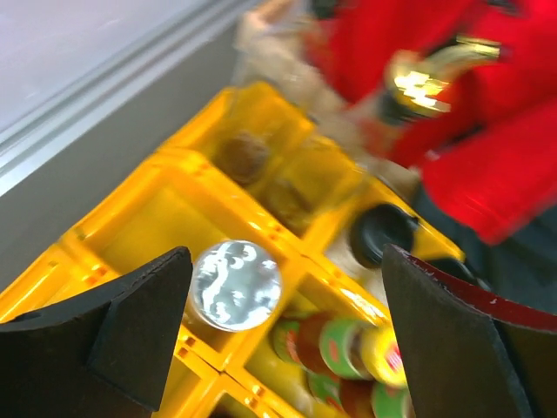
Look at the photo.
1. What is the true 3D distance from the point at (77,384) to the point at (233,188), in cm?
24.7 cm or so.
2. Is the point at (57,279) in front of the point at (210,35), as seen from the camera? Reply YES or NO.
YES.
3. Tell me how far into the scene the point at (285,259) sits, measured from the camera. [cm]
Its depth is about 31.2 cm.
